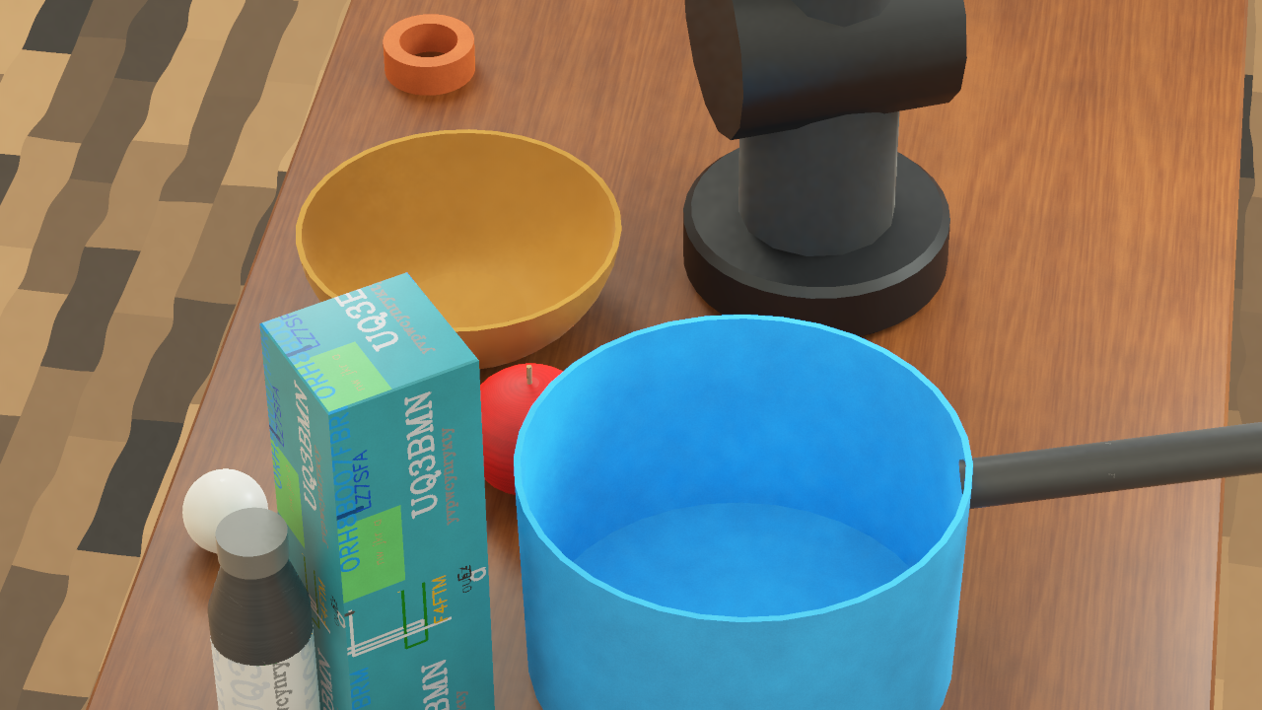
What depth does the camera see the bowl located at x=467, y=234 at? Approximately 1.88 m
I want to know how far the surface at x=101, y=663 is from the camera. Approximately 2.89 m
Camera-to-box located at x=384, y=497 range? Approximately 1.50 m
the ball located at x=218, y=502 or the surface at x=250, y=240 nearer to camera The ball located at x=218, y=502
How far away from the viewer does the surface at x=1150, y=231 sit? Approximately 1.90 m
Estimate the distance from the camera to the surface at x=867, y=480. Approximately 1.70 m
Next, the distance between the box located at x=384, y=497 and the bowl located at x=467, y=234. Approximately 0.39 m
